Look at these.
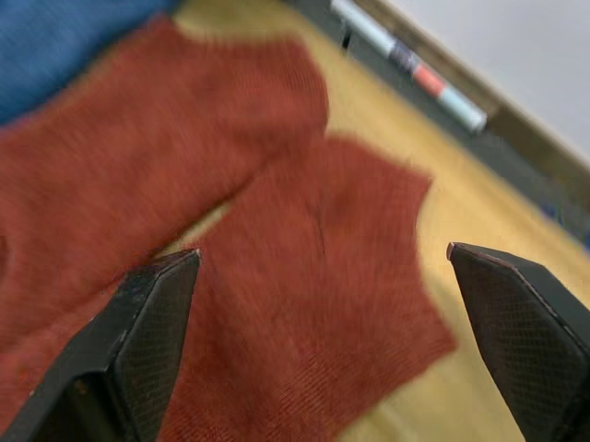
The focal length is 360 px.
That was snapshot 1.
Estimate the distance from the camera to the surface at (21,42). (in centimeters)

16.4 cm

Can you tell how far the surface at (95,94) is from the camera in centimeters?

16.5 cm

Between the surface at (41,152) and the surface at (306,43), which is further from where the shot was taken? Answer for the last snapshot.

the surface at (306,43)

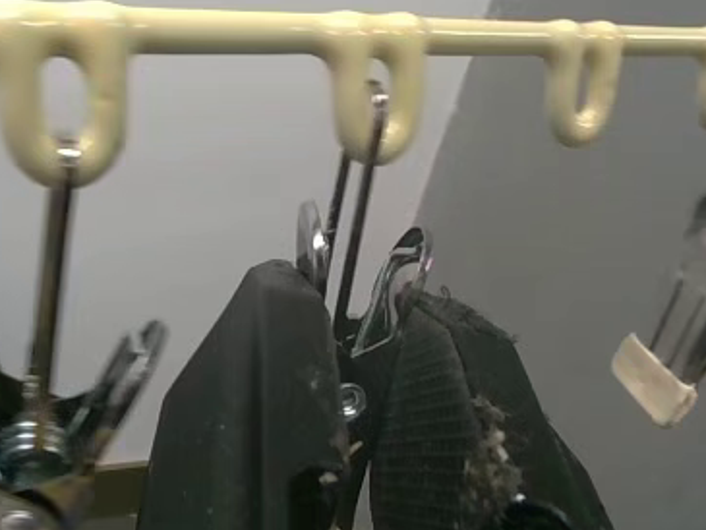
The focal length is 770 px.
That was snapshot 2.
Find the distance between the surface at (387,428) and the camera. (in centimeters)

8.7 cm

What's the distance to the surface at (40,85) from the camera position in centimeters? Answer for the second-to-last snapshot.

16.0 cm

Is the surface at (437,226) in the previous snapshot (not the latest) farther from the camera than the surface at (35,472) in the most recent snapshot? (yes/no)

yes

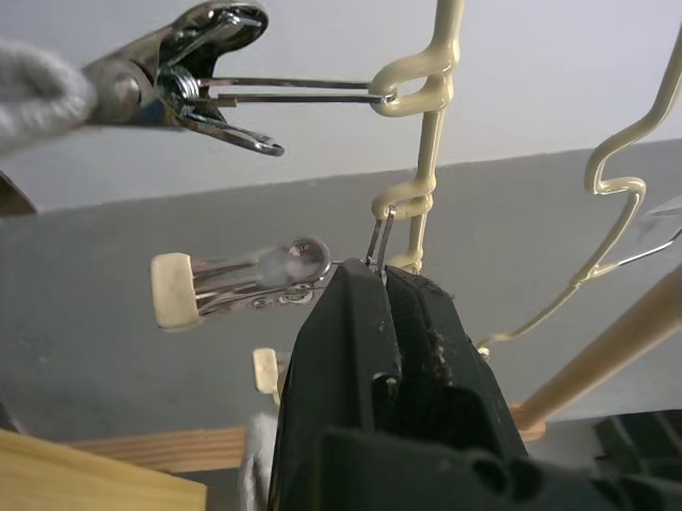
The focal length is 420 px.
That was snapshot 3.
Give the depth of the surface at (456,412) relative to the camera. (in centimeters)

6.5 cm

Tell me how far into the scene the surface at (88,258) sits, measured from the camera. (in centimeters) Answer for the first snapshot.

12.9 cm

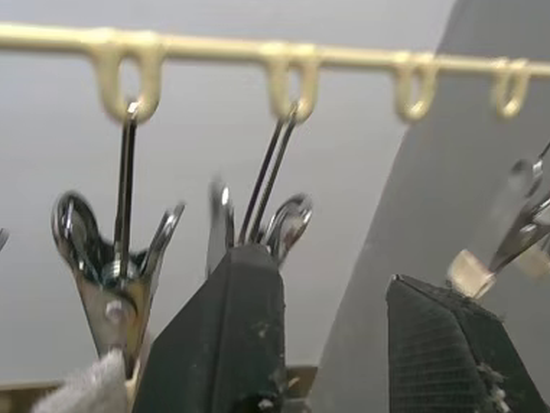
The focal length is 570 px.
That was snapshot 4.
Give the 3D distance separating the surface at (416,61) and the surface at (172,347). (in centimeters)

12.4 cm

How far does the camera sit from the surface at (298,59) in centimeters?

14.4 cm

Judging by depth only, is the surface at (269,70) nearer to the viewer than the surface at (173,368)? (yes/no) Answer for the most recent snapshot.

no

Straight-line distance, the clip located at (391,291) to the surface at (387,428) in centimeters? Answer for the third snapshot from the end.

2.2 cm

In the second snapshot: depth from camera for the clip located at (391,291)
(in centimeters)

10.3 cm

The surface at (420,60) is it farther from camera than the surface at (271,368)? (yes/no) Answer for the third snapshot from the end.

yes

